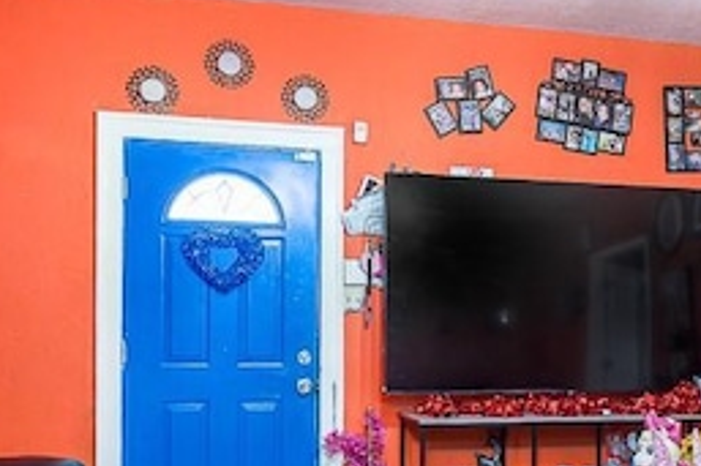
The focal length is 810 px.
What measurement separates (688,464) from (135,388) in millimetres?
2516

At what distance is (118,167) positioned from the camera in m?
3.93

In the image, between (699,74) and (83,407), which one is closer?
(83,407)

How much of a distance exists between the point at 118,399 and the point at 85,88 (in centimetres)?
146

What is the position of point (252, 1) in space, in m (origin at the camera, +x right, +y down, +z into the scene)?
(-0.46, -1.09, 4.13)

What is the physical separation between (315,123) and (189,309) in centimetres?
110

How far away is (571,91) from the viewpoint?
442cm

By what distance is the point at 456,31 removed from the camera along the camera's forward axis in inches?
171

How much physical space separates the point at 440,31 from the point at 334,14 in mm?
556

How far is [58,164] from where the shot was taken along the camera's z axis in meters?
3.92

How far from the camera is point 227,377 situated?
3906 mm

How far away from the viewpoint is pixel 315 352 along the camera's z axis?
401 cm

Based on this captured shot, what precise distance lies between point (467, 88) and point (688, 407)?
6.62 feet

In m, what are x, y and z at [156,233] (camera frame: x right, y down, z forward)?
(-0.91, 0.02, 3.93)

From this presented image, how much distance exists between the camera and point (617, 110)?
4.46 m

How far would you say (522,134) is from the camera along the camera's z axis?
4354 mm

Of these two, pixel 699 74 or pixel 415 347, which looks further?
pixel 699 74

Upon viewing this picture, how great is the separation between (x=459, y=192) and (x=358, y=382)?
108cm

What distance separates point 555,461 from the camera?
413cm

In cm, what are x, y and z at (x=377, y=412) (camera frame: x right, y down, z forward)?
(14, 93, 404)
